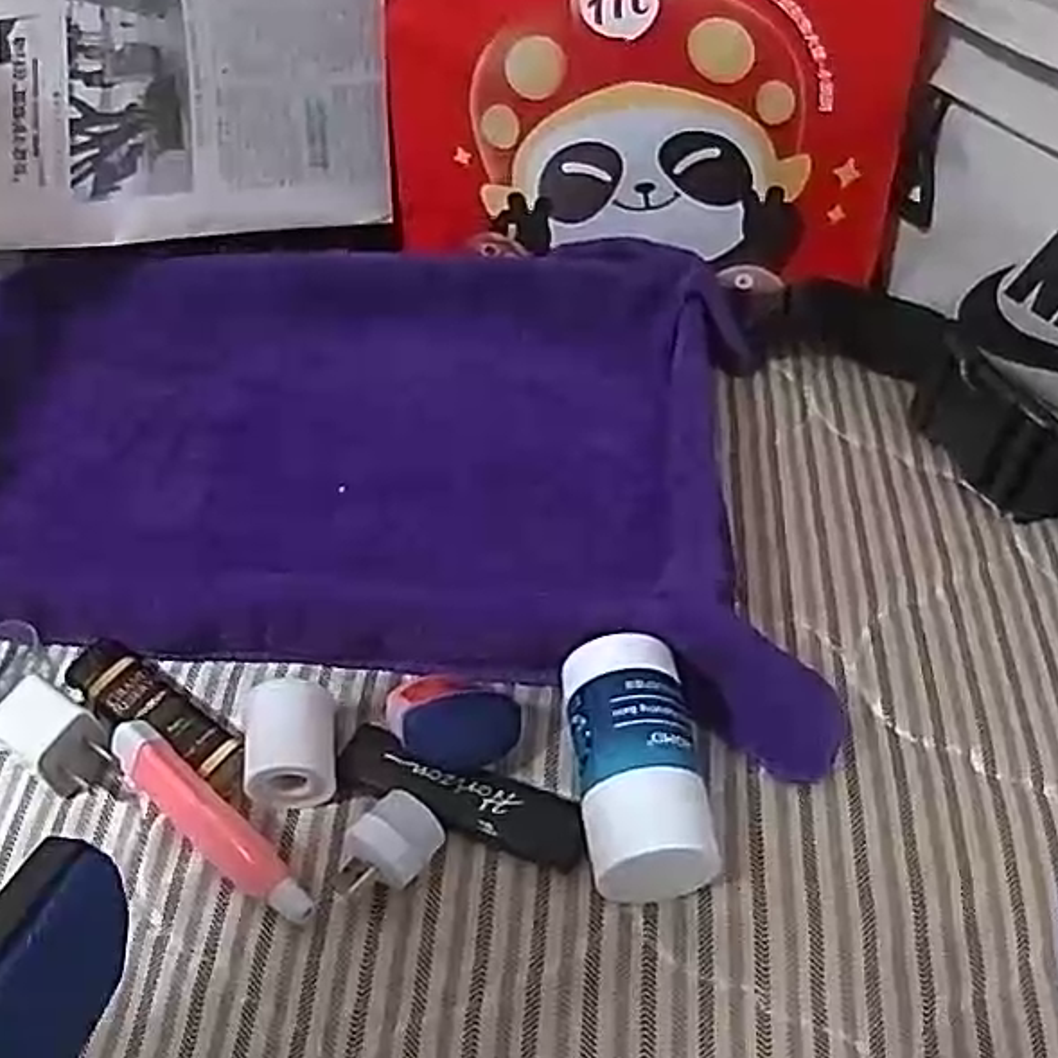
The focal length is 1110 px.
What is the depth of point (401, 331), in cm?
49.6
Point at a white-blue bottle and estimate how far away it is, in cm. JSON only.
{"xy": [640, 769], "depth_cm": 30.4}
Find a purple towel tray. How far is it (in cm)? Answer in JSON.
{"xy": [308, 446], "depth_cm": 44.6}
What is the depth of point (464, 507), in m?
0.42
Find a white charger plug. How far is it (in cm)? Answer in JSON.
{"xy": [42, 724], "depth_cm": 32.0}
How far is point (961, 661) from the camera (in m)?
0.38
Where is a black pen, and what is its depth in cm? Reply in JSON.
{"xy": [487, 800], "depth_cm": 32.3}
